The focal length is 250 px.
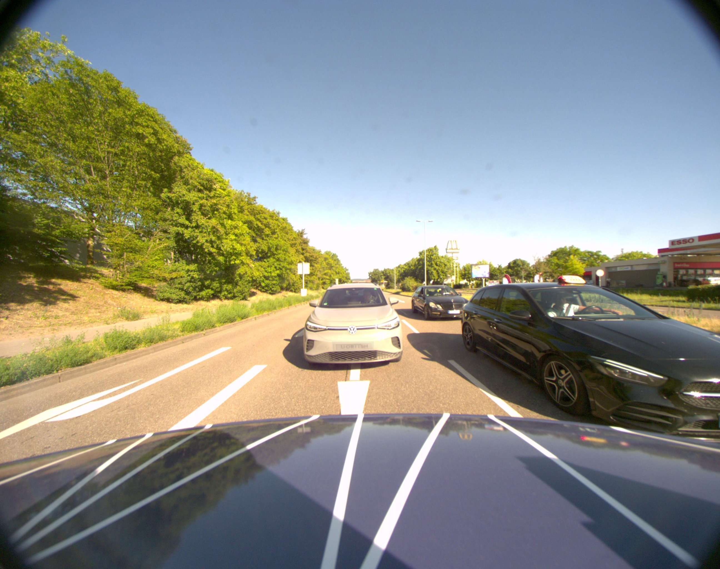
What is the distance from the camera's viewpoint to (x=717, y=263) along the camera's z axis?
34.6 meters

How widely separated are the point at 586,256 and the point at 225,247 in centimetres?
7954

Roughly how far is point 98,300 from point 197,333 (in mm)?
7219

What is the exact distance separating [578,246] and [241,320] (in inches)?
3340

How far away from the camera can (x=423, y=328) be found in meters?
9.60

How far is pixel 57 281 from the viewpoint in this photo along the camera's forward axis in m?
11.5

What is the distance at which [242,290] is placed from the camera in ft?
67.7

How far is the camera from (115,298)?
12364 mm

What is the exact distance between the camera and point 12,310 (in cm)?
851

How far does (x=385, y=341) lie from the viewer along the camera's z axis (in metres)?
4.38

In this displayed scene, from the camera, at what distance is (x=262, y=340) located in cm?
829

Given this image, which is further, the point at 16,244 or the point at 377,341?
the point at 16,244

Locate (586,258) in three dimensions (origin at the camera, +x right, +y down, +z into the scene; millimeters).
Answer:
(55970, -7169, 62818)

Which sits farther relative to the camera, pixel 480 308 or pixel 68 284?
pixel 68 284

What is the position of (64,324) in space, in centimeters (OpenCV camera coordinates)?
(-1035, 130, 880)

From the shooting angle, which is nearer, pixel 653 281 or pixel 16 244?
pixel 16 244

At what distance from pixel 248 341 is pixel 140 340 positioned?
8.74 ft

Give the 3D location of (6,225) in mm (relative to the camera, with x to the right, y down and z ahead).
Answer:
(-13534, -2366, 9638)

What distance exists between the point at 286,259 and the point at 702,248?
155 feet

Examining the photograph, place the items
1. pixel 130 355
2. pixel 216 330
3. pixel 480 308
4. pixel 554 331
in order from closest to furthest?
pixel 554 331
pixel 480 308
pixel 130 355
pixel 216 330

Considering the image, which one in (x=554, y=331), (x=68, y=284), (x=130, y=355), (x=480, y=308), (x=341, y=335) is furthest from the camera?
(x=68, y=284)

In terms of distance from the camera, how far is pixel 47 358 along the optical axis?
5.68m

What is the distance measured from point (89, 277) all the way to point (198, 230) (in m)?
6.00
